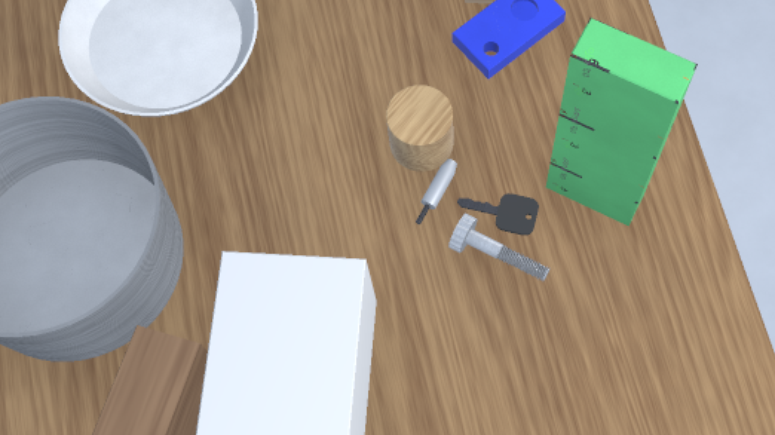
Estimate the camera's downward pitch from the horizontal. 70 degrees.
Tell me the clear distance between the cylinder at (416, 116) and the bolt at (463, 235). 41 mm.
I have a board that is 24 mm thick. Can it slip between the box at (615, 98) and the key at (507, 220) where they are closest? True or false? False.
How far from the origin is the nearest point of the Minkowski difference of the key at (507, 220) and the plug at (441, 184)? 10 mm.
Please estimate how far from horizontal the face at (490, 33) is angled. 0 degrees.
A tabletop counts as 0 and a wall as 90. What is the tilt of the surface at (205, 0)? 0 degrees.
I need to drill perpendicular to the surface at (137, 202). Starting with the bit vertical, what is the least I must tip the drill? 0 degrees.
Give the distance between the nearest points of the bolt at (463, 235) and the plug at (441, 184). 21 mm.
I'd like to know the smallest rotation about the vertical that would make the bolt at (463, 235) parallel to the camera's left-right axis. 29 degrees.
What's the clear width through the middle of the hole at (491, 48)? 11 mm.
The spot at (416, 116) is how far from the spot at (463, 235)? 80 mm.
